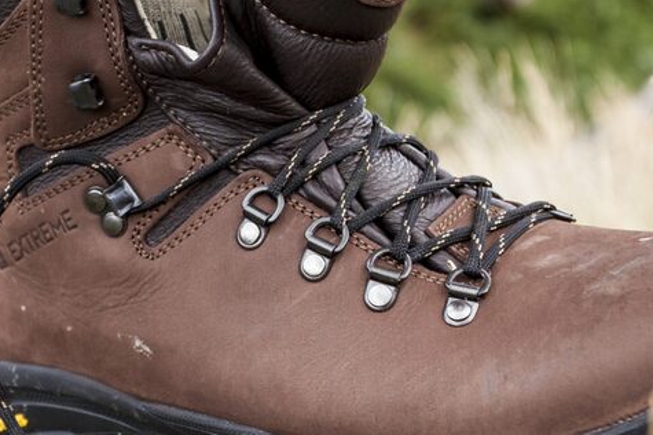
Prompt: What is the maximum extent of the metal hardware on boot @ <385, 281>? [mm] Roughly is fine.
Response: I make the metal hardware on boot @ <385, 281> about 23 millimetres.

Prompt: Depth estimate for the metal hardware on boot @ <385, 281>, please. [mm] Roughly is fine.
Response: About 640 millimetres from the camera.

